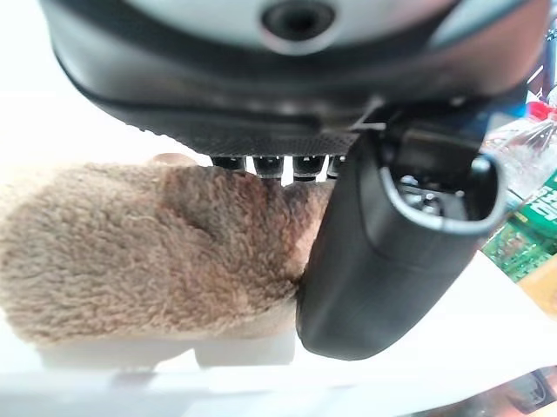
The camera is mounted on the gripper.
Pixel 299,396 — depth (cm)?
11.4 centimeters or so.
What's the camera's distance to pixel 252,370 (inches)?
About 4.3 inches.
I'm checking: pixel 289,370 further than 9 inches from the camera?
nope
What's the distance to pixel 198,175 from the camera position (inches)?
Around 3.3 inches.
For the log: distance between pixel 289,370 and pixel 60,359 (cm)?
Just about 8.7 centimeters.
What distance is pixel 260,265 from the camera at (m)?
It's roughly 0.096 meters from the lens.
